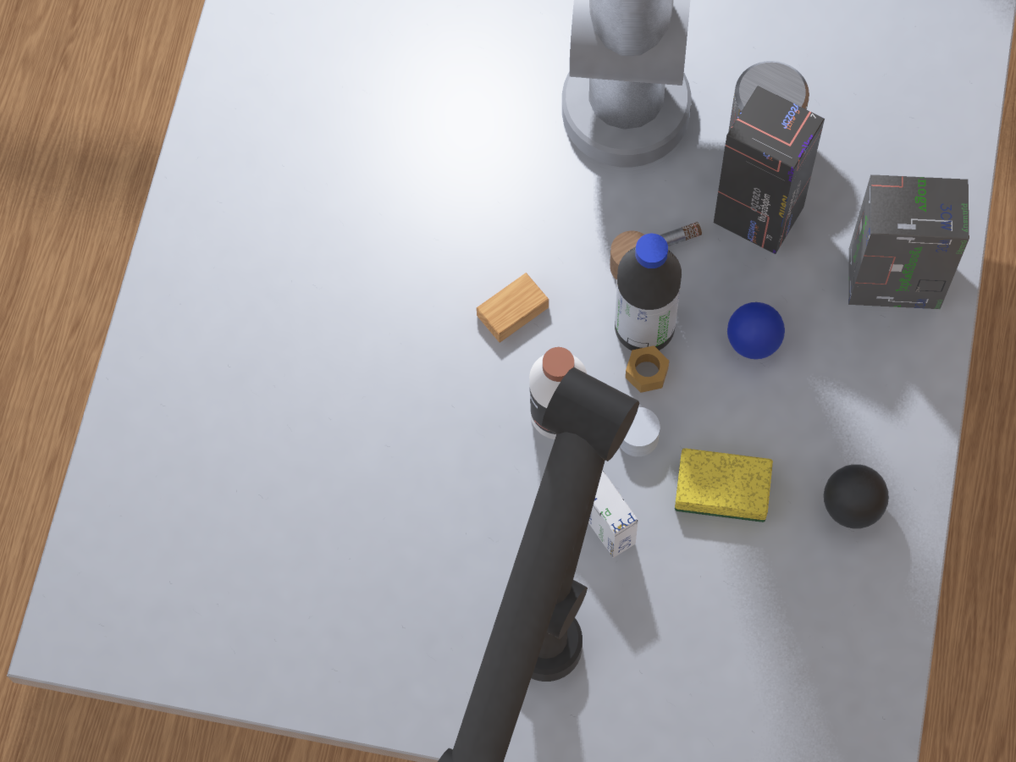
(1) Give the depth of the battery at pixel (682, 234) relative to the camera.
A. 406 cm B. 215 cm C. 767 cm D. 113 cm
Solution: B. 215 cm
(2) What's the z-distance of point (846, 504) from the camera?
A. 1239 cm B. 199 cm C. 366 cm D. 674 cm
Solution: B. 199 cm
(3) How far is the sponge at pixel (724, 485) to the battery at pixel (682, 234)?
A. 117 cm B. 239 cm C. 57 cm D. 28 cm
Solution: D. 28 cm
(4) Could you check if the bottle at pixel (647, 294) is closer to the camera than 300 cm?
A. No B. Yes
Solution: B. Yes
(5) What's the camera depth reading for the sponge at pixel (724, 485)?
A. 203 cm B. 127 cm
Solution: A. 203 cm
(6) Checking: how far is the ball at pixel (755, 330) from my camera right now?
A. 206 cm B. 393 cm C. 751 cm
Solution: A. 206 cm
(7) What is the depth value of point (448, 431)?
A. 454 cm B. 209 cm
Solution: B. 209 cm
